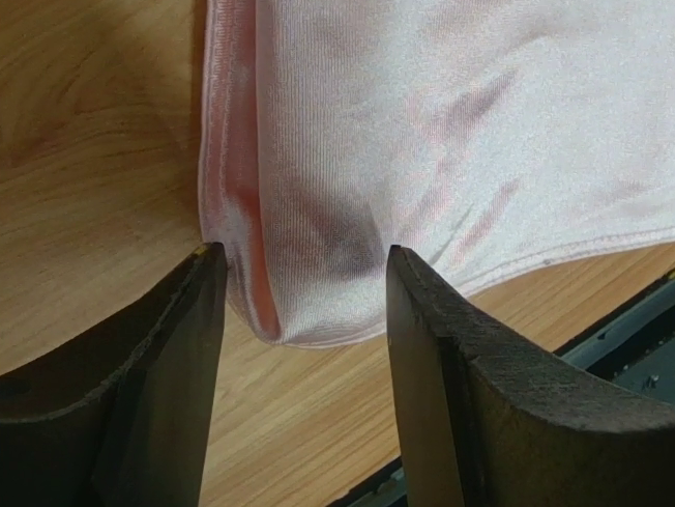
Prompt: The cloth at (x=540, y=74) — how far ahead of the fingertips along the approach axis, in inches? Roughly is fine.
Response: 2

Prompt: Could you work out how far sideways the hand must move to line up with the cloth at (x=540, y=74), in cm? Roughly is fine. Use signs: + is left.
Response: -6

